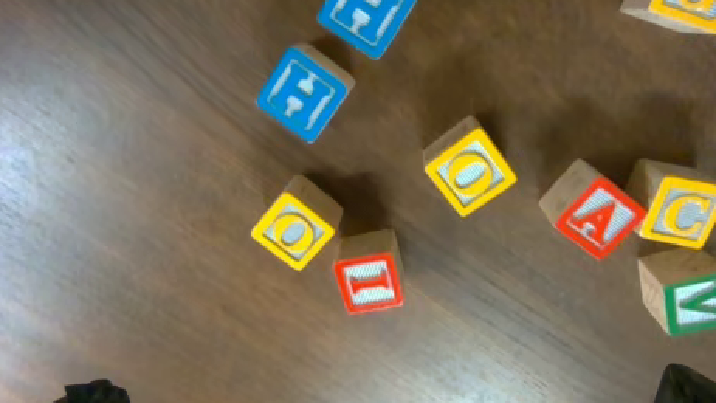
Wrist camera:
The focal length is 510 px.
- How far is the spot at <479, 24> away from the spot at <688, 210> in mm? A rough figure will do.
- Approximately 124 millimeters.
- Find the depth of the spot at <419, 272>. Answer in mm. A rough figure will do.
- Approximately 273 millimeters.
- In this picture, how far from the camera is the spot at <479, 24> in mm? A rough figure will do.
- Approximately 228 millimeters.
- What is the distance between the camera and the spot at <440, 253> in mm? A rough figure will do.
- Approximately 268 millimeters.
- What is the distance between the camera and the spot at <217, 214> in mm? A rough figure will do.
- Approximately 276 millimeters.
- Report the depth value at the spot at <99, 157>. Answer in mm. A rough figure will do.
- Approximately 271 millimeters.
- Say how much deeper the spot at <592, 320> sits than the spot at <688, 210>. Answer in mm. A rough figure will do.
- Approximately 56 millimeters.
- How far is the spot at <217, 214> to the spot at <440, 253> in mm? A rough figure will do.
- Approximately 122 millimeters.
